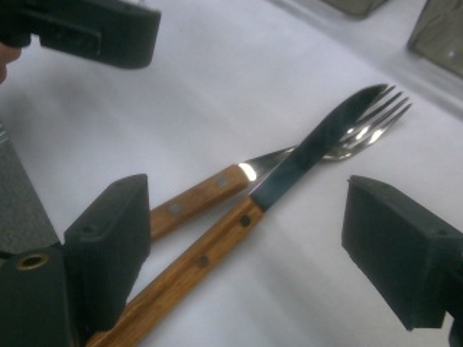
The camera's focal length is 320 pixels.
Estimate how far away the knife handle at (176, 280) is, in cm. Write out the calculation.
True size ≈ 1.4 cm
Edges: (166, 269), (188, 293)
Size in pixels = √((188 − 166)² + (293 − 269)²) = 33 px
Distance from the camera = focal length × true size / size in pixels = 320 × 1.4 / 33 = 13.6 cm
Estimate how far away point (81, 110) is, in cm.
21.8
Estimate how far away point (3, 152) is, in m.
1.079
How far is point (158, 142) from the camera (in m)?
0.197
